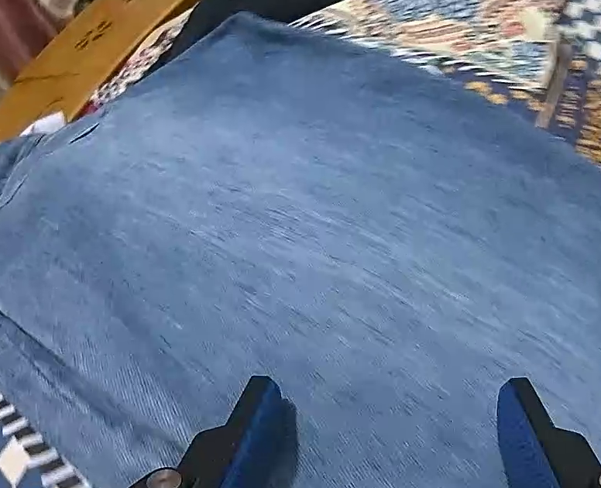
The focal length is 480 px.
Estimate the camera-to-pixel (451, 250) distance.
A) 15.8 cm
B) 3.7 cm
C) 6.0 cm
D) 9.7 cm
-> A)
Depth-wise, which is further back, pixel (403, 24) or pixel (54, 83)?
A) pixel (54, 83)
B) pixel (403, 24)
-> A)
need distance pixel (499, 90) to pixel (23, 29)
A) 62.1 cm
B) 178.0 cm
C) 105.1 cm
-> B)
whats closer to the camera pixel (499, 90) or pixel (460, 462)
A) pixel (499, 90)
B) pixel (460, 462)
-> B)
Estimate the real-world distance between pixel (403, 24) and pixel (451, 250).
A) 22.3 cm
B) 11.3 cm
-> A)
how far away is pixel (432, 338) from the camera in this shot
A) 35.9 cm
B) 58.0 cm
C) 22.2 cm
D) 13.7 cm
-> D)
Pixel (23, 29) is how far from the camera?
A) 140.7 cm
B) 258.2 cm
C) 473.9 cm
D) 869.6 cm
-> A)
